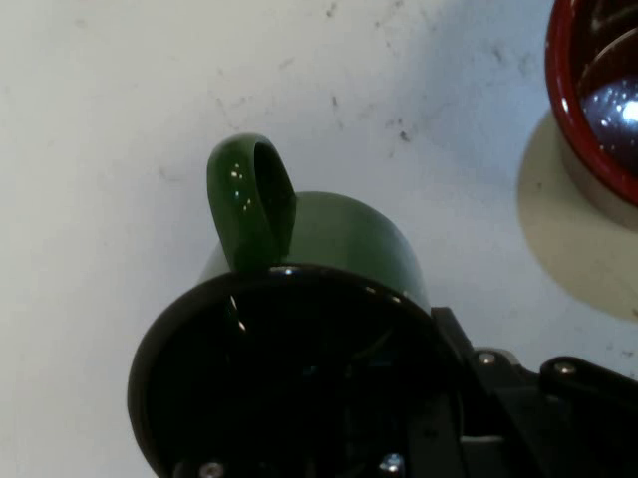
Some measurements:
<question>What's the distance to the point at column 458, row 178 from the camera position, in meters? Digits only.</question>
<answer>0.255</answer>
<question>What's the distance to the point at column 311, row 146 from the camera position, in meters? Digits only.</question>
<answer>0.278</answer>
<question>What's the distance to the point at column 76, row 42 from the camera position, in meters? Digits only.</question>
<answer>0.326</answer>
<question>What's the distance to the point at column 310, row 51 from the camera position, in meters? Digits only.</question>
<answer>0.281</answer>
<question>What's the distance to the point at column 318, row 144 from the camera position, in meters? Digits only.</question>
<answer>0.277</answer>
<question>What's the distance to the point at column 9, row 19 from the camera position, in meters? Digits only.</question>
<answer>0.343</answer>
